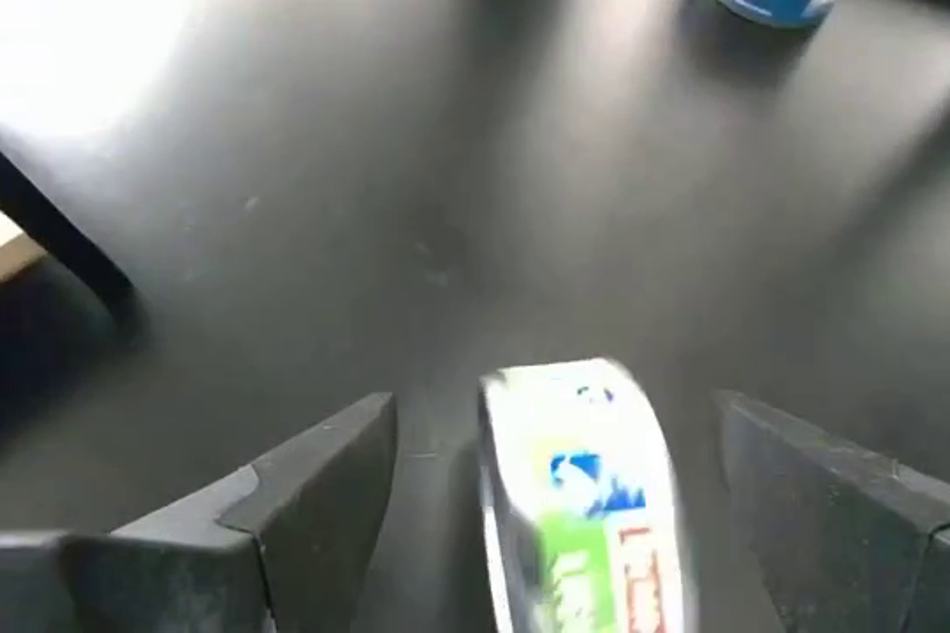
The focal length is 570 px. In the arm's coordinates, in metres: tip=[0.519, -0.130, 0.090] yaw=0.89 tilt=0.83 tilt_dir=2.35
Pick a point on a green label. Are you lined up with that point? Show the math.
Green label: pixel (562, 544)
Where the gripper would land, going straight down: (550, 438)
Gap right in the image ≈ 0.001 m
Gap up in the image ≈ -0.021 m
Image right, in the arm's axes = (cos(yaw), sin(yaw)) = (cos(0.89), sin(0.89)) = (0.629, 0.777)
Image up, in the arm's axes = (-sin(yaw), cos(yaw)) = (-0.777, 0.629)
Move = gap right * image right + gap up * image up = 0.001 * (0.629, 0.777) + (-0.021) * (-0.777, 0.629) = (0.017, -0.012) m
New position = tip + move = (0.519, -0.130) + (0.017, -0.012) = (0.536, -0.142) m
Length of the move = sqrt(0.017^2 + (-0.012)^2) = 0.021 m
Lined up (within 0.02 m)? 0.021 >= 0.02, so no
